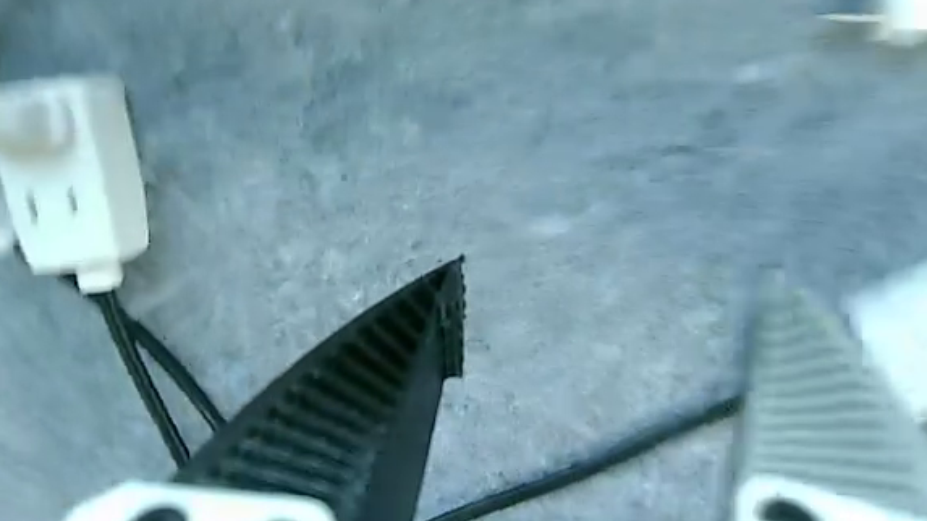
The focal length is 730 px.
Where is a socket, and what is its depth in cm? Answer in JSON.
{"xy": [70, 177], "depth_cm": 18.8}
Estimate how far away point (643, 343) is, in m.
0.197
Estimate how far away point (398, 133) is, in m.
0.195
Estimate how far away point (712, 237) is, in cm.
18.6
